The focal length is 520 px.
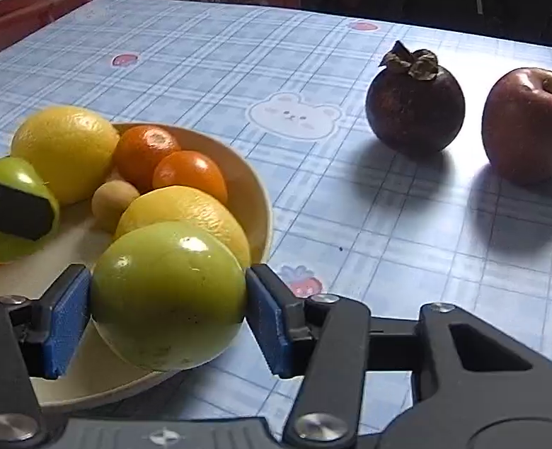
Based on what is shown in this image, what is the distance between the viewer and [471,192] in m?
0.282

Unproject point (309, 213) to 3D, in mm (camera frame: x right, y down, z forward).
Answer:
(18, -5, 280)

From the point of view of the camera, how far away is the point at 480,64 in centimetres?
39.1

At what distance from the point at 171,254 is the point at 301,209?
16.6cm

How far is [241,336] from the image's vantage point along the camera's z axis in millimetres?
224

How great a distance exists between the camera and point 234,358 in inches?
8.46

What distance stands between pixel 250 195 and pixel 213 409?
0.343 ft

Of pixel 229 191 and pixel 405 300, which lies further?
pixel 229 191

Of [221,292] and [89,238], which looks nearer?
[221,292]

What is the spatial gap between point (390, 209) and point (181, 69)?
22.8 centimetres

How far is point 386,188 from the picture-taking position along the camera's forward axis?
0.290 metres

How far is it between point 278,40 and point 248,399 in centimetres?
33.2

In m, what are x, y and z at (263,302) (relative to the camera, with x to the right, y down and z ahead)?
(-0.002, 0.018, 0.121)

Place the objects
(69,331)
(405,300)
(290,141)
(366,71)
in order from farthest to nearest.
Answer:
(366,71), (290,141), (405,300), (69,331)

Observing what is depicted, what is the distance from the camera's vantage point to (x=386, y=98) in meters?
0.285

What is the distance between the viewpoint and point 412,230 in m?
0.265

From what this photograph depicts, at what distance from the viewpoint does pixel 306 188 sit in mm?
295

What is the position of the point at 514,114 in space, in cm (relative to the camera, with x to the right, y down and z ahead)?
(12.6, -5.1, 25.4)

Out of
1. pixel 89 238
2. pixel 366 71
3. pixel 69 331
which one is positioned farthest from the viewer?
pixel 366 71

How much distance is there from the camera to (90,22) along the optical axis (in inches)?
20.82

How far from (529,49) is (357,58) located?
15.7cm

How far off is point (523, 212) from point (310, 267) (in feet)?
0.396

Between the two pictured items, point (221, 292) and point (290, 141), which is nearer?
point (221, 292)
